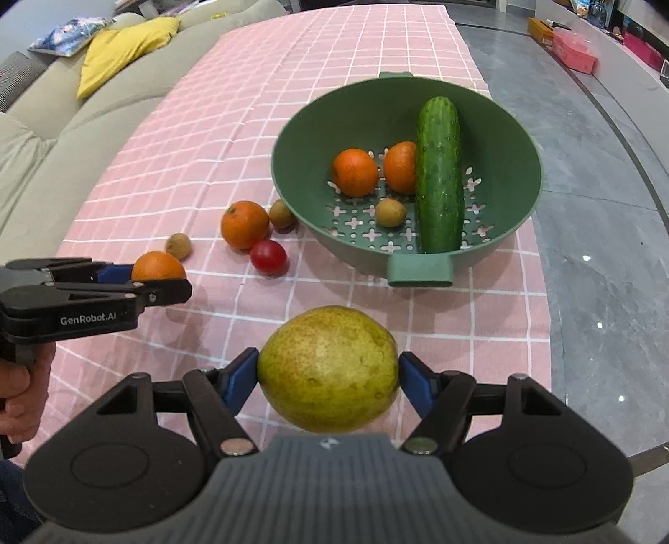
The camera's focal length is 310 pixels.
Quick check: how far is the point at 446,313 from the point at 156,269?
A) 8.5 inches
B) 5.0 inches
C) 2.9 inches
Answer: A) 8.5 inches
The point at 156,269 — depth?
A) 4.4 inches
B) 14.7 inches
C) 8.0 inches
D) 2.4 inches
Answer: C) 8.0 inches
Tell me the distance from the camera to the point at 261,159.
A) 13.3 inches
B) 21.5 inches
Answer: A) 13.3 inches
Give me the direct distance from the point at 248,370 to the point at 394,331.
A) 7.9 inches
B) 5.2 inches
Answer: B) 5.2 inches
Looking from the camera, how much further away is the point at 394,331 than the point at 248,370?
A) 2.1 inches
B) 3.0 inches
C) 1.5 inches
D) 4.3 inches
Answer: D) 4.3 inches
Compare the depth of the point at 446,313 and the point at 305,452; which is closer to the camera?
A) the point at 446,313
B) the point at 305,452
Answer: B) the point at 305,452
